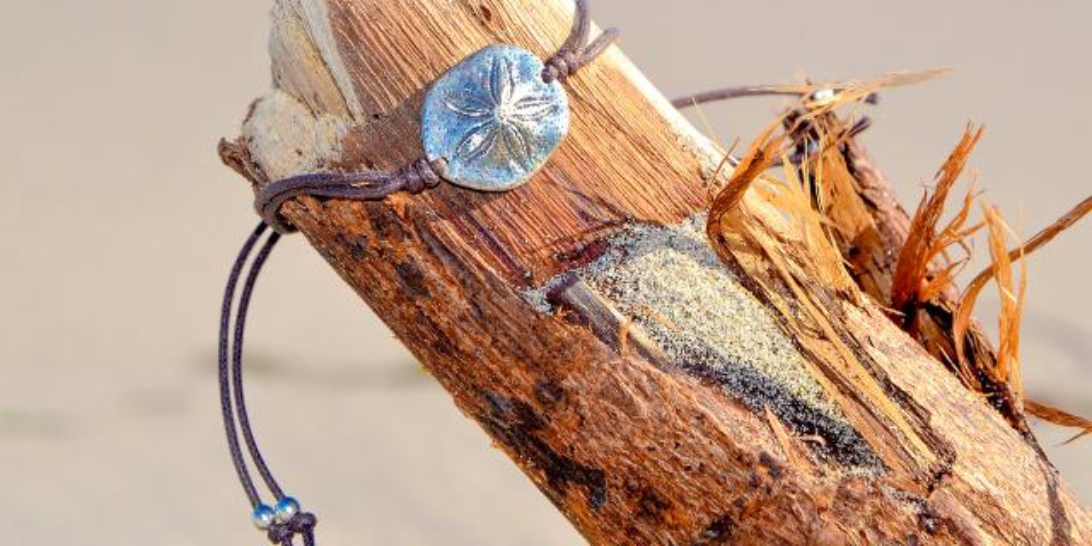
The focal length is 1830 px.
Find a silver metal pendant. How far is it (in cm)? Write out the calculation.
Position in the image: (493, 118)
Edge pixels: (444, 173), (541, 77)
Size in the image = √((541 − 444)² + (173 − 77)²) = 136 px
Physical size ≈ 1.8 cm
Depth = focal length × physical size / size in the image = 1830 × 1.8 / 136 = 24.2 cm
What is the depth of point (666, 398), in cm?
23.1
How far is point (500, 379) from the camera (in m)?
0.238
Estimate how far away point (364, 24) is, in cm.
24.5
